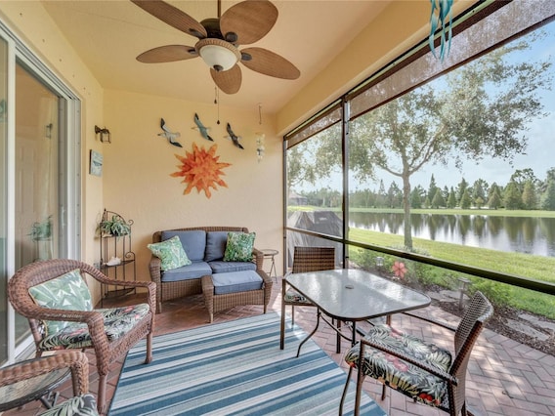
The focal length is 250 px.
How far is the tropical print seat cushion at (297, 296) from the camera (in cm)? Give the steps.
Edges: (285, 300), (310, 303)
Actual size ≈ 23.8 cm
Apparent size = √((310 − 285)² + (303 − 300)²) = 25 px
Depth = focal length × actual size ÷ apparent size = 250 × 23.8 ÷ 25 = 238.0 cm
